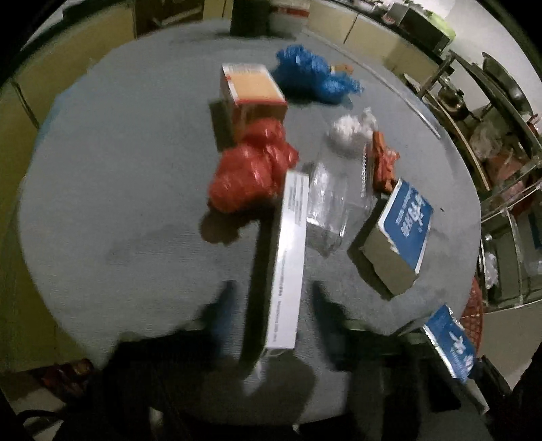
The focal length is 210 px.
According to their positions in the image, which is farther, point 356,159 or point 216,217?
point 356,159

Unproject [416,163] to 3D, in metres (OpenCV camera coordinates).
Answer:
(0.211, -0.098, 0.233)

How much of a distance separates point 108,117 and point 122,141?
0.06m

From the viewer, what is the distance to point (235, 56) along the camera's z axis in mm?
239

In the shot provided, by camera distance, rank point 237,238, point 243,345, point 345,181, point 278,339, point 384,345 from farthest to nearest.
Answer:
1. point 345,181
2. point 237,238
3. point 243,345
4. point 278,339
5. point 384,345

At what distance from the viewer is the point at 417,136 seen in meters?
0.27

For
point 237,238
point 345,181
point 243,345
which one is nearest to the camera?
point 243,345

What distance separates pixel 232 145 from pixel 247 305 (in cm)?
13.5

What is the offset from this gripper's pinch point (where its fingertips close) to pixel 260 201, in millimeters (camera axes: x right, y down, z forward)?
(-6, -54, 2)

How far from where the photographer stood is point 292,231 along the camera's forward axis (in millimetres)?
113

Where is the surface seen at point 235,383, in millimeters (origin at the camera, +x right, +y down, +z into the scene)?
(-23, 103, 112)

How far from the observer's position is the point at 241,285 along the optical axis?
137 mm

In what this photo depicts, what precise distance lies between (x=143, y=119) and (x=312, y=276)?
224 mm

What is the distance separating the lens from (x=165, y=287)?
0.407 ft

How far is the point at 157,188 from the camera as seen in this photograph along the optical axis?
5.71 inches

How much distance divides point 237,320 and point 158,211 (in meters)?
0.10

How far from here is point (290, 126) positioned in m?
0.20

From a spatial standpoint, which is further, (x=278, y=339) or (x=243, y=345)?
(x=243, y=345)

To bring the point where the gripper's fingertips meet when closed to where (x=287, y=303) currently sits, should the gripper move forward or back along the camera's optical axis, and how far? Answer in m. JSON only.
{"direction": "back", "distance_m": 0.032}

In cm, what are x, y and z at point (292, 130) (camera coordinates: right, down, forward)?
(2.4, -10.4, 19.5)

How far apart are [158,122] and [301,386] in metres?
0.27

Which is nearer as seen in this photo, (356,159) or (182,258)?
(182,258)

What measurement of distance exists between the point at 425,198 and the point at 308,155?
0.17 m

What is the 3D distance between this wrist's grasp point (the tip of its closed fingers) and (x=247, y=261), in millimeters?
24

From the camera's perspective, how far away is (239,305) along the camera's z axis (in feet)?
0.43

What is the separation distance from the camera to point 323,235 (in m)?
0.16

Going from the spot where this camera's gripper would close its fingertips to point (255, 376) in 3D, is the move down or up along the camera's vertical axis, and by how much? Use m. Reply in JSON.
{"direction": "down", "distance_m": 0.064}
